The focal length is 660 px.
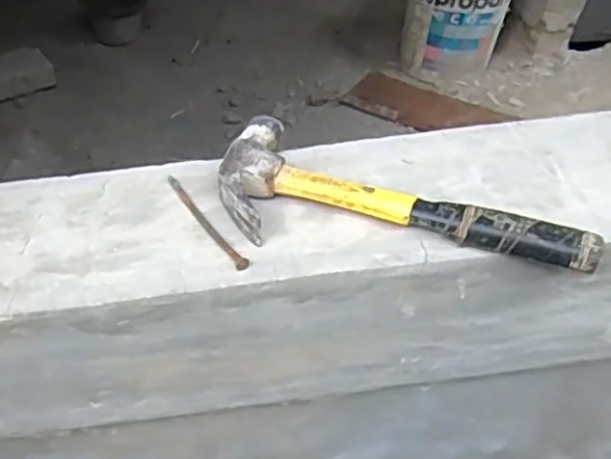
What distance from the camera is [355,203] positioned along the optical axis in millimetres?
406

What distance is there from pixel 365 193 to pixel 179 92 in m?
1.698

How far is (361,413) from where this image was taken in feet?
1.646

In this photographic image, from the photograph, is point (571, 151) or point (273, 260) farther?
point (571, 151)

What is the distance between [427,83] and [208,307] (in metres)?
1.736

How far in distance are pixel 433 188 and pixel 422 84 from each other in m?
1.638

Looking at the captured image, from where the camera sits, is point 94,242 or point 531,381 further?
point 531,381

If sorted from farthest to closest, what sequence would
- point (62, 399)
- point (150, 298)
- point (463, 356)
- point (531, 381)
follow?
point (531, 381) > point (463, 356) > point (62, 399) > point (150, 298)

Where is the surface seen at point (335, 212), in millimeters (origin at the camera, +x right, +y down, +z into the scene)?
(17, -10, 418)

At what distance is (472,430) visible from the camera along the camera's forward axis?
0.553 m

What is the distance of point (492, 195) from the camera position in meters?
0.434

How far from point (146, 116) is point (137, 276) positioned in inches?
64.74

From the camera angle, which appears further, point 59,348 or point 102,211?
point 102,211

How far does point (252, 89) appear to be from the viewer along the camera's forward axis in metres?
2.019

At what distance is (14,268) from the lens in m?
0.372

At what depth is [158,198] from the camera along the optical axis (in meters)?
0.423

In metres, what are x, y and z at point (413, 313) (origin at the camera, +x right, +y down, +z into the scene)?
(0.064, 0.051, 0.418)

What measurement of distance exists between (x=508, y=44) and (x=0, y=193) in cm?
196.0

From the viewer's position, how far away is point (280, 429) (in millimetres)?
497

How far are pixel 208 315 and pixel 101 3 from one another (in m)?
2.029

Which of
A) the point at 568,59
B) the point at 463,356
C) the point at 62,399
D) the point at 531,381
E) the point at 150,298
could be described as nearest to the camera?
the point at 150,298

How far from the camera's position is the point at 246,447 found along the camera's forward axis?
1.666 ft

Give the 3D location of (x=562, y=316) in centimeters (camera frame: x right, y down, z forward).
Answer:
(15.8, 5.4, 44.5)
